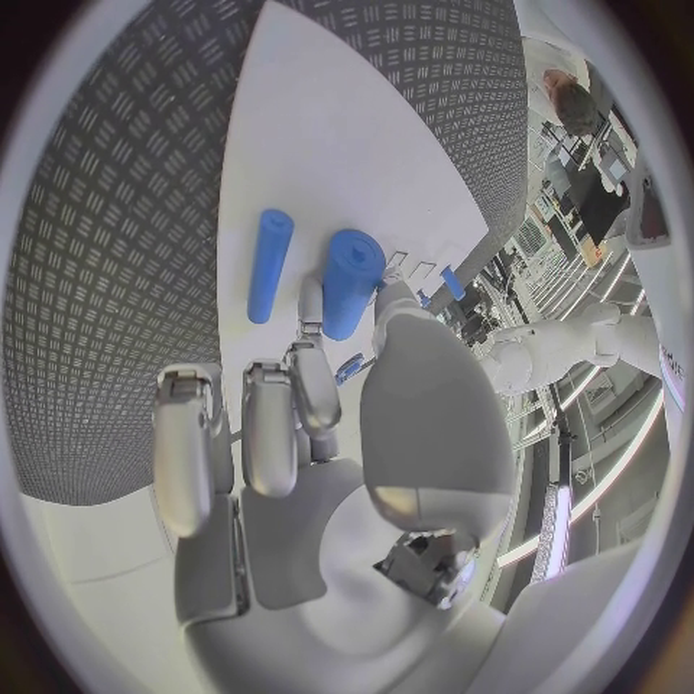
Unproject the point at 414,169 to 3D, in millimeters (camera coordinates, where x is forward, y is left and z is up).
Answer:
(97, -46, 87)

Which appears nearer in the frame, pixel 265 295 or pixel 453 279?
pixel 265 295

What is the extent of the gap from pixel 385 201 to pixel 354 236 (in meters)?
0.028

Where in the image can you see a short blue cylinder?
(352, 282)

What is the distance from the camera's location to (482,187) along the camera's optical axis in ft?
0.492

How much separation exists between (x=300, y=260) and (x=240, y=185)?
0.171 feet

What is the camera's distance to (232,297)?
101 mm

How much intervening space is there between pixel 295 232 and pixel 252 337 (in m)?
0.077

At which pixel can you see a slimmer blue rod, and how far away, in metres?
(269, 263), 0.078 metres

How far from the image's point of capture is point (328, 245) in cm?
11.2

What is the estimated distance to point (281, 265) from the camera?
3.26 inches

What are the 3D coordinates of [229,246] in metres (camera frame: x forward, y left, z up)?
(0.078, 0.052, 0.037)

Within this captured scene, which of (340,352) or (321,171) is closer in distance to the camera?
(321,171)

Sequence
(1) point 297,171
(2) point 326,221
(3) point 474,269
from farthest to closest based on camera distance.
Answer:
(3) point 474,269 → (2) point 326,221 → (1) point 297,171

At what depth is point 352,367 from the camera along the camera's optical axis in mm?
377

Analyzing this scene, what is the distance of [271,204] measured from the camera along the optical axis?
2.94 inches

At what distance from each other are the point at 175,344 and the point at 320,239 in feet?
0.345

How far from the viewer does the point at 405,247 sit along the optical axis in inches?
6.32

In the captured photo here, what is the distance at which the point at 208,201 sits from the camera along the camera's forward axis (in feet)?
0.193
